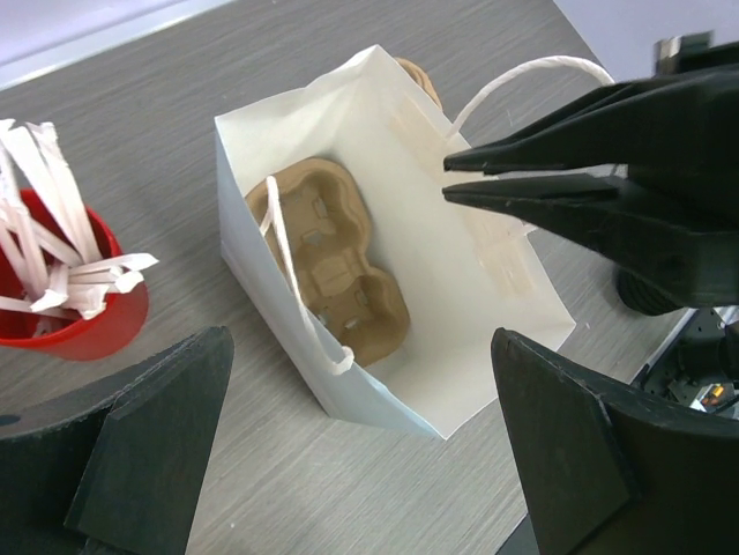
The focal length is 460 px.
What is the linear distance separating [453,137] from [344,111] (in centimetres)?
9.8

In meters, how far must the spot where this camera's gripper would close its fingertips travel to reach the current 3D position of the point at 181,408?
0.060

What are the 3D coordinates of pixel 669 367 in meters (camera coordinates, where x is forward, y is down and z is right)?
(0.623, 0.121, 0.414)

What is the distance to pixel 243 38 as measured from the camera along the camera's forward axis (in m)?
0.553

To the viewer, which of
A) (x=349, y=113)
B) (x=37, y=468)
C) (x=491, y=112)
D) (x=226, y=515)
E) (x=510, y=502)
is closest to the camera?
(x=37, y=468)

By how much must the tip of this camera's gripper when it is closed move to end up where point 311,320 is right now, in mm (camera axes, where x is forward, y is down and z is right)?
(91, 3, -28)

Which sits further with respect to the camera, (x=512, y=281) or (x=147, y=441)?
(x=512, y=281)

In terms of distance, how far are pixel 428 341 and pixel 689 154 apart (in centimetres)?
35.2

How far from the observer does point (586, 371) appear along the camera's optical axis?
103 mm

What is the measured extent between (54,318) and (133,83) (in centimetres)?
28.4

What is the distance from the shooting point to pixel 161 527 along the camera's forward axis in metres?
0.098

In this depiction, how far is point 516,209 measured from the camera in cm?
18.2

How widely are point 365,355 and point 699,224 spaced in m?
0.369

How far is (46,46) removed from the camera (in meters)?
0.485

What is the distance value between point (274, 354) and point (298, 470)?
0.118 meters

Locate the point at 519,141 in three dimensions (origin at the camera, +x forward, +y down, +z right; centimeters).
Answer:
(17.3, -5.3, 5.7)

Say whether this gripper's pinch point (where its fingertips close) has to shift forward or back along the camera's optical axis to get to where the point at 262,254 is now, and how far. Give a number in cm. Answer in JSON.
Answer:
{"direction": "forward", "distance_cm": 10.5}

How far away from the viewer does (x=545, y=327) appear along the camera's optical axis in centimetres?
28.6

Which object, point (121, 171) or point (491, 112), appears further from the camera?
point (491, 112)

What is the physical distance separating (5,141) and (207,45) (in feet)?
1.125

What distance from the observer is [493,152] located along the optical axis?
0.595 feet

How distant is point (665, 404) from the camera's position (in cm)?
8.3

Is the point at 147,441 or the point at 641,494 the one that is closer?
the point at 641,494

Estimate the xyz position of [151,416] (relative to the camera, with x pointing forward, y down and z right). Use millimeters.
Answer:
(94, 28, -45)

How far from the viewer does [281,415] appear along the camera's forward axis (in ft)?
1.515

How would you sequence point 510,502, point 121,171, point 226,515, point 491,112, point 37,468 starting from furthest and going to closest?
point 491,112
point 510,502
point 121,171
point 226,515
point 37,468

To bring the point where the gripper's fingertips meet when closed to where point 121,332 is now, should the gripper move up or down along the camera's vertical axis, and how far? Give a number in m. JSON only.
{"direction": "down", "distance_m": 0.027}
